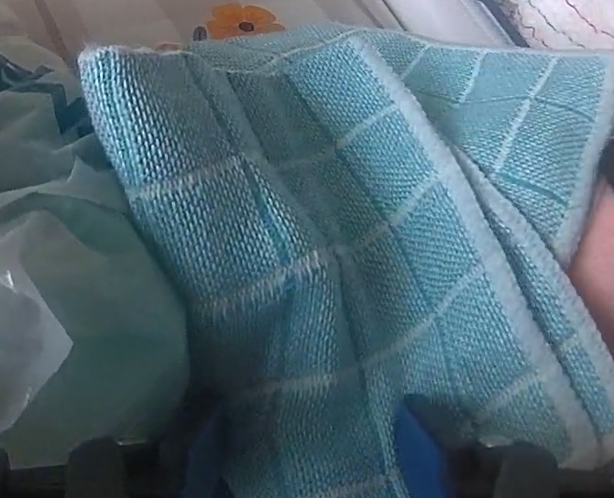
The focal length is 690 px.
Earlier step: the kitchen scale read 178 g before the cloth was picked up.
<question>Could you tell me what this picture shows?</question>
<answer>A close-up of a blue-green checked cloth with pale lines, beside a crumpled greenish plastic-looking item, with dark gripper parts along the bottom edge.</answer>
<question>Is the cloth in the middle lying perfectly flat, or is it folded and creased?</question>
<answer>It is folded over with several creases.</answer>
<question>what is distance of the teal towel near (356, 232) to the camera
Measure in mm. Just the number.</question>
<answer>159</answer>
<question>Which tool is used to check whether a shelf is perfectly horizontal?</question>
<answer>A spirit level</answer>
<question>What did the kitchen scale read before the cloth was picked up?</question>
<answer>178 g</answer>
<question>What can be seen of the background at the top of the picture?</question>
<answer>There is a pale surface with an orange flower design on it.</answer>
